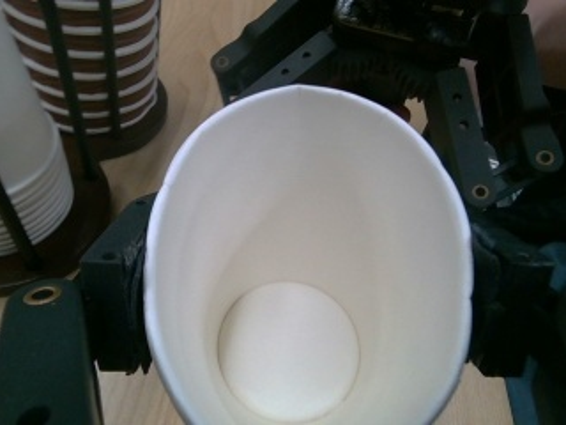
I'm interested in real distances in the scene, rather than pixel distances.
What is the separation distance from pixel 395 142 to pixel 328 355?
68 millimetres

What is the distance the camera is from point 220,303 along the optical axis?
118mm

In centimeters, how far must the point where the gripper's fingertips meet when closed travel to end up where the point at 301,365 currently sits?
4.0

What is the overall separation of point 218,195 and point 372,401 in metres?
0.058

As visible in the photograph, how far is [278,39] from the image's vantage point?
14.8 cm

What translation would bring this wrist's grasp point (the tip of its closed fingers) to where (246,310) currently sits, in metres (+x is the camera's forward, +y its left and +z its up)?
(0.019, 0.014, -0.028)

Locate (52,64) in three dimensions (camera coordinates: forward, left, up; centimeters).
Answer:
(20.1, 12.8, 8.2)

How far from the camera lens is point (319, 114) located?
8.6cm

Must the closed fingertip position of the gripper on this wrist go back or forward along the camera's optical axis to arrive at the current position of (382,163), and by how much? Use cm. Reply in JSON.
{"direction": "back", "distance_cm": 2.5}

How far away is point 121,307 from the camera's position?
0.067 m

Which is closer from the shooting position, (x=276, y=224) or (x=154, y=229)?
(x=154, y=229)

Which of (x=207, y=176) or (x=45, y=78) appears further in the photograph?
(x=45, y=78)

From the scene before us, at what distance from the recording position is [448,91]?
134 millimetres

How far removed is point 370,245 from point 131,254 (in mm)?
59

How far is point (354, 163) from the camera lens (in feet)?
0.302

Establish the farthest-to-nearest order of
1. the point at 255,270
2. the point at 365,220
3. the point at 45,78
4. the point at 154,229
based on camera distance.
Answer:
the point at 45,78
the point at 255,270
the point at 365,220
the point at 154,229

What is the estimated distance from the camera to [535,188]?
0.364 m

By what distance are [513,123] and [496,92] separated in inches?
0.53

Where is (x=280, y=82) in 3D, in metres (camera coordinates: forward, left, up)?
(0.140, 0.001, 0.047)

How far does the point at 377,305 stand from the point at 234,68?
101 millimetres

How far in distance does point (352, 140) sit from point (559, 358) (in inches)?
2.15

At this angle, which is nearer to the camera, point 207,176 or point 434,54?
point 207,176

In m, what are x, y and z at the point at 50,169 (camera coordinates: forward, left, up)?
(0.176, 0.113, 0.021)

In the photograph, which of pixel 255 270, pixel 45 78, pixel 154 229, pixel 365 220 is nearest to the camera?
pixel 154 229

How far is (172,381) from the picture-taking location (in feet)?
0.199

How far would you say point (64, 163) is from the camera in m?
0.196

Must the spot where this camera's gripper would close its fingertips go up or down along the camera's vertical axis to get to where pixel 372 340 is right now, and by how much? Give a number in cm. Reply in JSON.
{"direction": "down", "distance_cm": 2.8}
